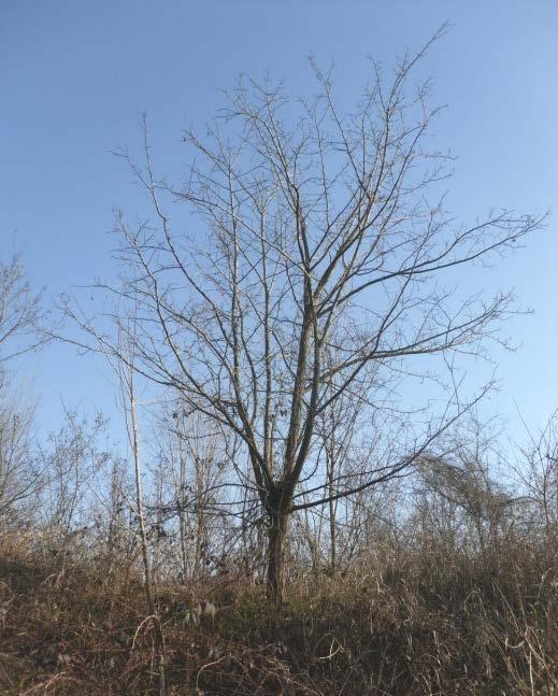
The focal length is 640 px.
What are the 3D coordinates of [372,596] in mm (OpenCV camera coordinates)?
(897, 2383, 6094)

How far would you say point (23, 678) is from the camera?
4641mm

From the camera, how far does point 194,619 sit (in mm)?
5559

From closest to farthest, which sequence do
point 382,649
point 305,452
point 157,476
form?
point 382,649, point 305,452, point 157,476

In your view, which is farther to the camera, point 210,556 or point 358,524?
point 358,524

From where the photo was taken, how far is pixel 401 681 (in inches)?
197

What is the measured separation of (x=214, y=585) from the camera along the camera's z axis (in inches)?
248

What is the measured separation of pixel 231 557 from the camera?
6637 millimetres

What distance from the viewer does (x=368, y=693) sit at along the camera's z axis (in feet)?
15.9

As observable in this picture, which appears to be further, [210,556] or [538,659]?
[210,556]

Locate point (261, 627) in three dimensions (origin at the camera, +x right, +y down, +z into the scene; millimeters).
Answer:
(-157, 2553, 5801)

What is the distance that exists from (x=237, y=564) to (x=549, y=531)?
10.6 ft

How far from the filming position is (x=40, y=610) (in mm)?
5809

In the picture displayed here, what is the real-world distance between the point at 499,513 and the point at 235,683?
363 centimetres

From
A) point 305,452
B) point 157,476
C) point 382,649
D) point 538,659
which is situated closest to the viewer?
point 538,659

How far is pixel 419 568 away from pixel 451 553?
437 mm

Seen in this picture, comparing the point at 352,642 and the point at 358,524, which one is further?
the point at 358,524

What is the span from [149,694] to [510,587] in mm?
3375

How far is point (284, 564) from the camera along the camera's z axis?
648cm

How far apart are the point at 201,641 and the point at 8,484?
37.0 ft

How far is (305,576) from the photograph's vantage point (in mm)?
6930

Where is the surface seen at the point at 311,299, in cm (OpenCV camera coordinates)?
(35, -52, 682)

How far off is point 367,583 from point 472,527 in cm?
183
